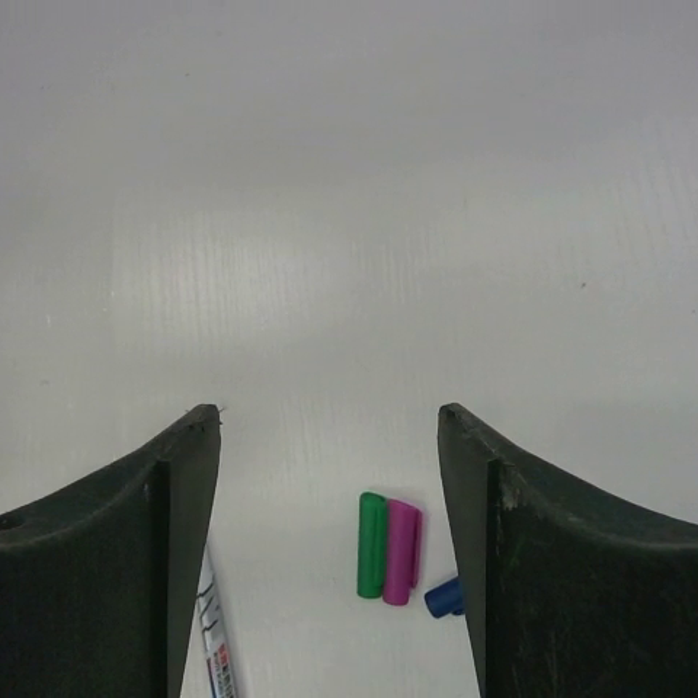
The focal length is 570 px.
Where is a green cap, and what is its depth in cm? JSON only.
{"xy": [372, 505], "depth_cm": 23.7}
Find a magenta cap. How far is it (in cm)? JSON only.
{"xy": [404, 519], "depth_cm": 23.2}
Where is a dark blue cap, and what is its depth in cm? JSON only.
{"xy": [444, 599], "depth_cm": 22.6}
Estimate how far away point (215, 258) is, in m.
0.28
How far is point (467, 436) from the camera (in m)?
0.12
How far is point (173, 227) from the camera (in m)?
0.29
